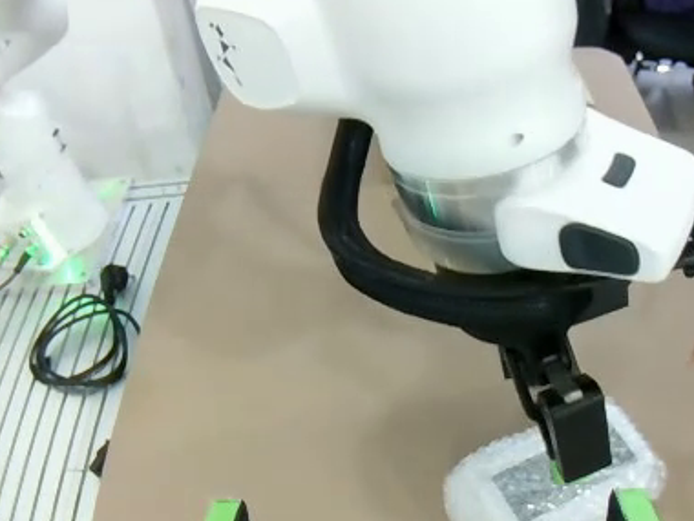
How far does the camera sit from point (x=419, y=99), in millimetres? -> 231
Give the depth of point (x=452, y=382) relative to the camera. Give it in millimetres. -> 569
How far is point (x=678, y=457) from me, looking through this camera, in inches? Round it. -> 19
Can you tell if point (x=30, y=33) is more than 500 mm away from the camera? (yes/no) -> yes
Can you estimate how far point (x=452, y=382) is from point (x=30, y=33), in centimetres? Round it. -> 64
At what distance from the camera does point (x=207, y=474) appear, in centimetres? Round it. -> 54
